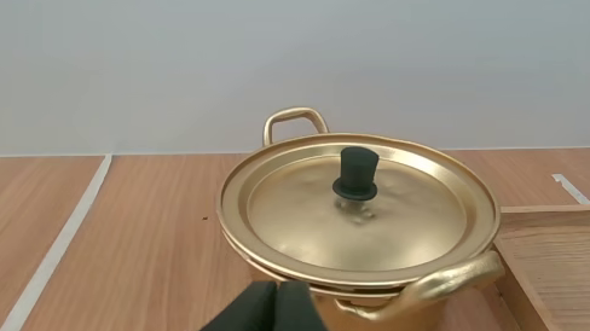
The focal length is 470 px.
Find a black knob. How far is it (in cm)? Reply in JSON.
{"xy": [358, 173], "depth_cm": 27.5}
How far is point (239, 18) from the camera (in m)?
0.420
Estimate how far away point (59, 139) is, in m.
0.464
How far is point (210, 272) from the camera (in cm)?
33.5
